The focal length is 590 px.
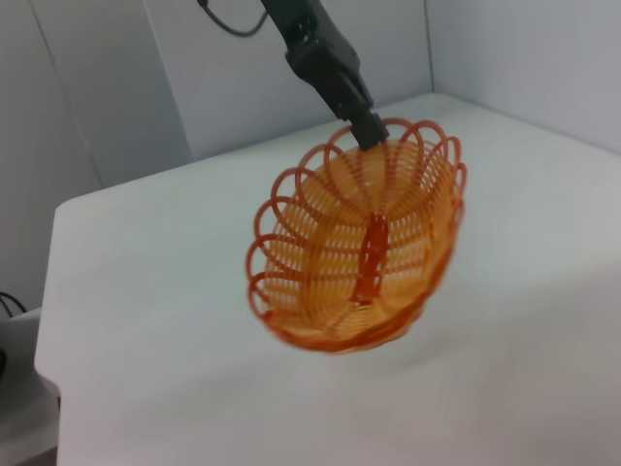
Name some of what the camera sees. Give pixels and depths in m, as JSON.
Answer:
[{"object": "grey wall", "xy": [223, 69], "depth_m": 0.898}]

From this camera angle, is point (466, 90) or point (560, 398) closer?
point (560, 398)

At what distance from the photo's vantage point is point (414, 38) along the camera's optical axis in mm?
968

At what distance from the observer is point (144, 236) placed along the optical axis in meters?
0.716

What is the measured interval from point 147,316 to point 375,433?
0.884 ft

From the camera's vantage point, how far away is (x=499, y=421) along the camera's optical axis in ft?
1.216

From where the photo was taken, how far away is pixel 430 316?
1.561 feet

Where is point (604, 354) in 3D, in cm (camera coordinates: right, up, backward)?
(19.6, -8.2, -40.6)

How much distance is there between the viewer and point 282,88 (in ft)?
3.082

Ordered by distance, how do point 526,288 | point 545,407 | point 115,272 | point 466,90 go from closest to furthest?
point 545,407, point 526,288, point 115,272, point 466,90

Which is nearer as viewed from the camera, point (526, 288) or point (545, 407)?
point (545, 407)

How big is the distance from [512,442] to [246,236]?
0.386 metres

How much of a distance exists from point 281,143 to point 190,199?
206mm

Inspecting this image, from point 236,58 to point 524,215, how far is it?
51.6 cm

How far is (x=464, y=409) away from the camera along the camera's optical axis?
385 mm

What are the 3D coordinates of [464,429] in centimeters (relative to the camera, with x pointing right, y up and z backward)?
(9.2, -12.2, -37.0)

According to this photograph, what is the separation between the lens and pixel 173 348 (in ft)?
1.654

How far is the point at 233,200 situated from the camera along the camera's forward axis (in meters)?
0.760
